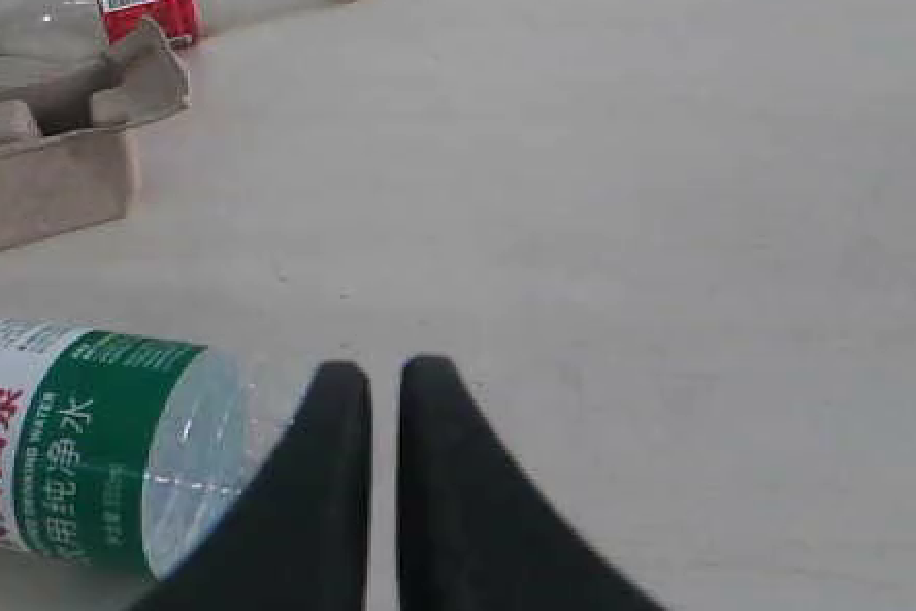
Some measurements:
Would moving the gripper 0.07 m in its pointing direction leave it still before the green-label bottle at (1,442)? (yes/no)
yes
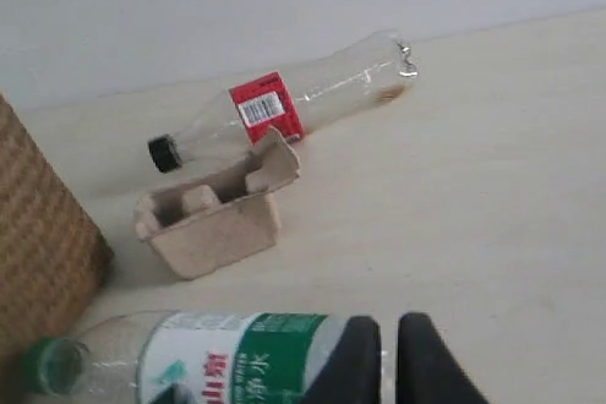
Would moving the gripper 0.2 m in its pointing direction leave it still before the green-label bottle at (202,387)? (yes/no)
no
